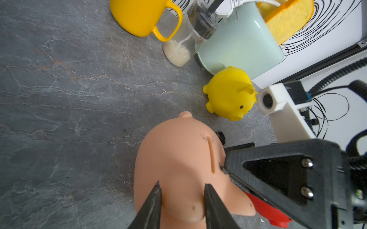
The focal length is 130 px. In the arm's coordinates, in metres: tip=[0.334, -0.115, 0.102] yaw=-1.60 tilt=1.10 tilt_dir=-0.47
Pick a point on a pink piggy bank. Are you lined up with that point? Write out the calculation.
Pink piggy bank: pixel (178, 158)
Spot straight below the gripper: (182, 188)
Gap right in the picture: about 0.000 m
Gap up in the picture: about 0.021 m
Picture right, in the arm's axes = (cos(yaw), sin(yaw)) = (cos(-1.60), sin(-1.60)) = (-0.029, -1.000)
Picture up, in the arm's axes = (-sin(yaw), cos(yaw)) = (1.000, -0.029)
Move = gap right * picture right + gap up * picture up = 0.000 * (-0.029, -1.000) + 0.021 * (1.000, -0.029) = (0.021, -0.001) m
Target = tip + move = (0.334, -0.115) + (0.021, -0.001) = (0.355, -0.116) m
Length of the move = sqrt(0.021^2 + (-0.001)^2) = 0.021 m
Lined up (within 0.02 m)? 0.021 >= 0.02, so no
